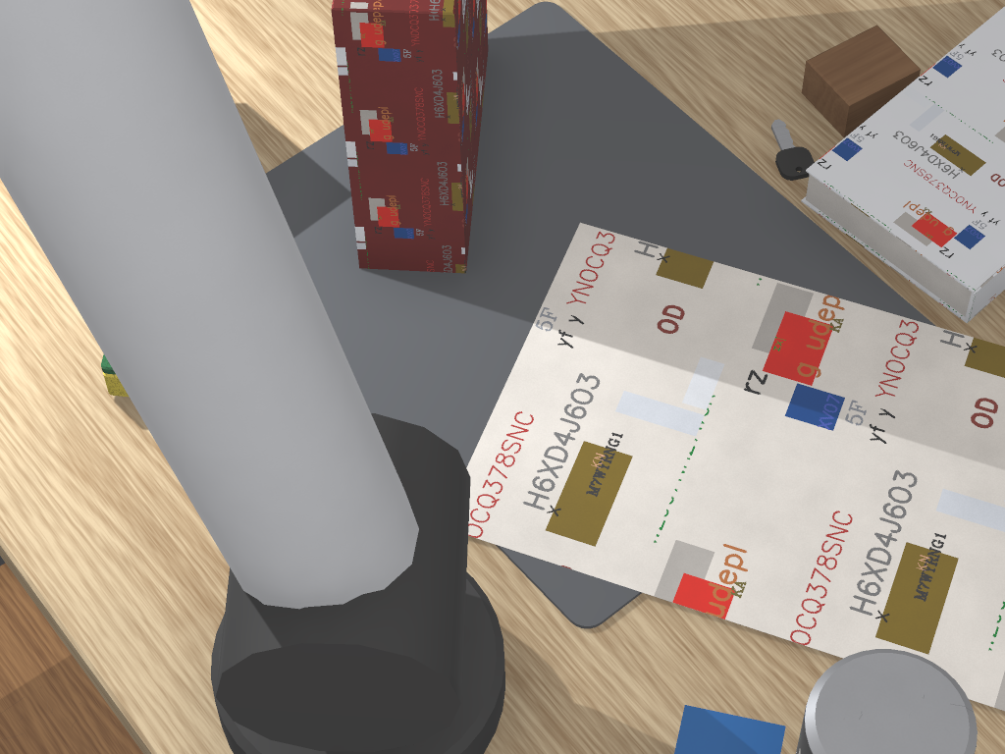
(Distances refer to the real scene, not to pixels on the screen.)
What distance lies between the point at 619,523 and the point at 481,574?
0.248ft

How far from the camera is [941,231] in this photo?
123.2 centimetres

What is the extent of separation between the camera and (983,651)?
1116 millimetres

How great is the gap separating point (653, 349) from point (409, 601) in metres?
0.298

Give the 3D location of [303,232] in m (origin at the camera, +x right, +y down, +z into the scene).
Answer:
(-0.111, -0.081, 1.270)

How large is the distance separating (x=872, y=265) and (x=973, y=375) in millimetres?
89

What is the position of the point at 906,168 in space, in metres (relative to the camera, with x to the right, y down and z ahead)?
(0.223, -0.115, 1.258)

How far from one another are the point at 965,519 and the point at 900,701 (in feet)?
0.650

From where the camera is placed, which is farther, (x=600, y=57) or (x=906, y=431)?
(x=600, y=57)

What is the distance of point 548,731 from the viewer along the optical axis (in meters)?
1.098

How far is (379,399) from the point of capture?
1206 millimetres

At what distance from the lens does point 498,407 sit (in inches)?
47.30

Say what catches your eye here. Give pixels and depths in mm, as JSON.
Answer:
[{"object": "box", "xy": [411, 126], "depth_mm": 1152}, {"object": "book", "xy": [930, 177], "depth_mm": 1254}]

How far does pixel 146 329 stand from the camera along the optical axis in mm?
796

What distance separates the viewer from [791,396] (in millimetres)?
1203

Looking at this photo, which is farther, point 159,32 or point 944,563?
point 944,563

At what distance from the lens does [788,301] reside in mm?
1238

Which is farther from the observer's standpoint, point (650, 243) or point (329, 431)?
point (650, 243)
